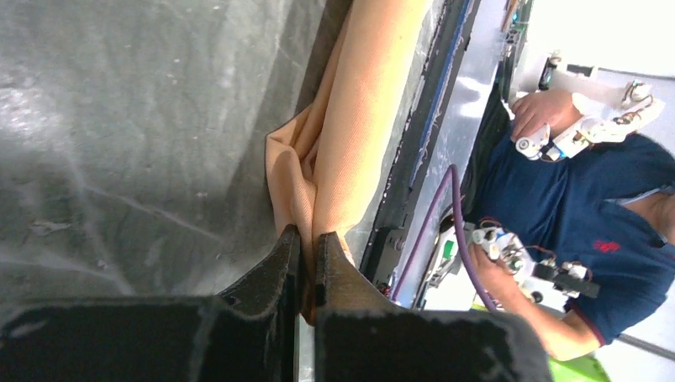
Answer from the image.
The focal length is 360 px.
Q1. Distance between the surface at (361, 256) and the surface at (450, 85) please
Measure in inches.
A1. 8.3 inches.

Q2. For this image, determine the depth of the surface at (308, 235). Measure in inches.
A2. 5.2 inches.

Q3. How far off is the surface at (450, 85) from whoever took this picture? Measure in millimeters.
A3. 386 millimeters.

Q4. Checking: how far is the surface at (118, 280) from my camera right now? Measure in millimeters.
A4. 101 millimeters.

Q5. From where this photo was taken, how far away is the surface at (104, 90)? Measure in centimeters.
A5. 8.3 centimeters.

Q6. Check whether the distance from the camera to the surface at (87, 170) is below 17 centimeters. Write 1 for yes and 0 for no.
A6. 1

